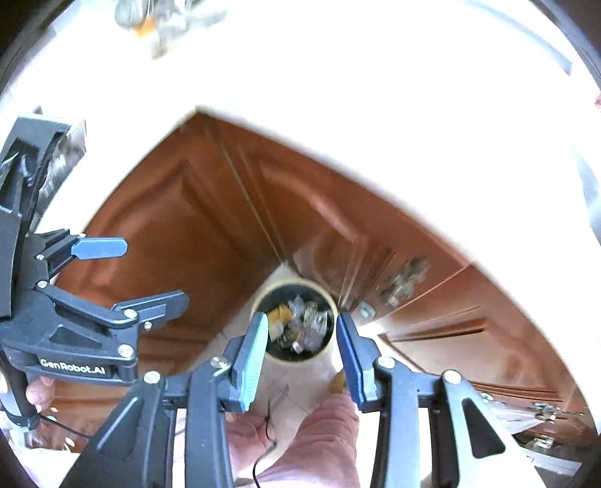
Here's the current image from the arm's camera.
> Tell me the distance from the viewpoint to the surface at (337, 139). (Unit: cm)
12.8 cm
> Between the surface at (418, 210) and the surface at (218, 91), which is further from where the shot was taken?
the surface at (218, 91)
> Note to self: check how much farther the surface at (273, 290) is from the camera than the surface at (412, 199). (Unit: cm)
52.3 cm
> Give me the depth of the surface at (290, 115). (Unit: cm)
13.7 cm
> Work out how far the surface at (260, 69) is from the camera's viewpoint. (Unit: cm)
17.1 cm
